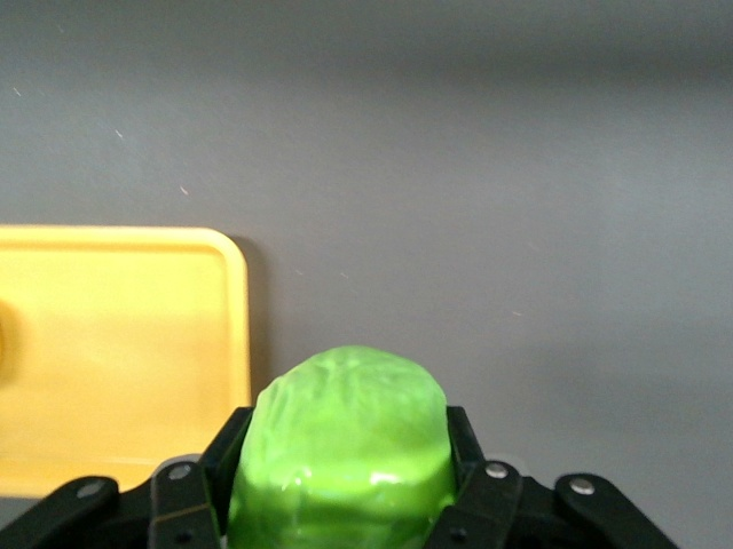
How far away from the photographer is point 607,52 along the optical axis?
385 millimetres

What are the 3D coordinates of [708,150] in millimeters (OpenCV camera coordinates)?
(301, -112, 390)

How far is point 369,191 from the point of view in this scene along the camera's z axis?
40.9cm

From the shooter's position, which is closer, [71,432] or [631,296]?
[631,296]

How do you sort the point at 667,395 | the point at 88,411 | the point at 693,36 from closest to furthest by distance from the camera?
the point at 693,36, the point at 667,395, the point at 88,411

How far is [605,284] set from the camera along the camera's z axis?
1.340 ft

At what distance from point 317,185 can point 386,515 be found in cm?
34.0

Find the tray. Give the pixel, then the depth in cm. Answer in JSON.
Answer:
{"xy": [235, 320], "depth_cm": 40.6}

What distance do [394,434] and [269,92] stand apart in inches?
14.51

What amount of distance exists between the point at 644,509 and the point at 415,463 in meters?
0.451

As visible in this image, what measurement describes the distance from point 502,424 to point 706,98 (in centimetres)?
34.7

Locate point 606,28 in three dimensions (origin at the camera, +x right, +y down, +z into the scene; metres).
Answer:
(0.207, -0.217, 0.383)

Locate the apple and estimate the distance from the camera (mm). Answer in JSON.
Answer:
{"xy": [344, 453], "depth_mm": 110}

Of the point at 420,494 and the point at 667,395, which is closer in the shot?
the point at 420,494

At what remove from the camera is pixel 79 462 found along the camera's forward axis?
1.483ft

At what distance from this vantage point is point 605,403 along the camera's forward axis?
16.60 inches

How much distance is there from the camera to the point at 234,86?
0.404 m

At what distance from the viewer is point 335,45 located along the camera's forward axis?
395 mm

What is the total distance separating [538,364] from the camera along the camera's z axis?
0.420 metres
